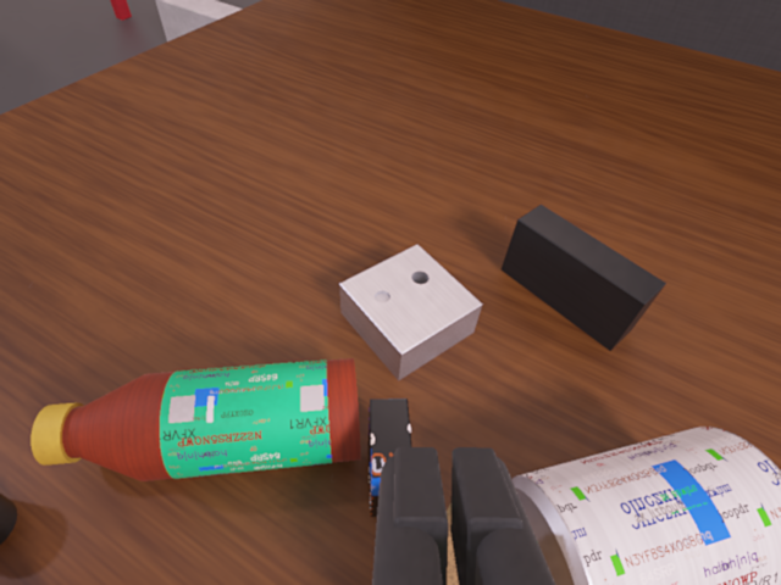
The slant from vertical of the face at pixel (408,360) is 0°.
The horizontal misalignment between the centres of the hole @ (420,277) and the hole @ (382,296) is 3.1 centimeters.
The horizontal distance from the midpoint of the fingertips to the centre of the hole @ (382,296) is 16.4 centimeters.
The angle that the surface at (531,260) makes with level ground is 90°.
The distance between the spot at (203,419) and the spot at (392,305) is 13.1 centimeters.
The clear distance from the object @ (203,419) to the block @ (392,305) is 2.6 centimeters.
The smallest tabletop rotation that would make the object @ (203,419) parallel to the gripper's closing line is 8°.
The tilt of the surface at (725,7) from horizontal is 90°.
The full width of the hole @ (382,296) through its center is 1.0 centimeters.
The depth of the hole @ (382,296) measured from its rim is 0.3 centimeters.
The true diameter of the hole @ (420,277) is 1.2 centimeters.
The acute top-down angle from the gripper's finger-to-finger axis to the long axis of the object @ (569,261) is 48°.
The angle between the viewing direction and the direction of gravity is 40°.
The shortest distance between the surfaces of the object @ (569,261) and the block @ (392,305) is 5.9 centimeters.
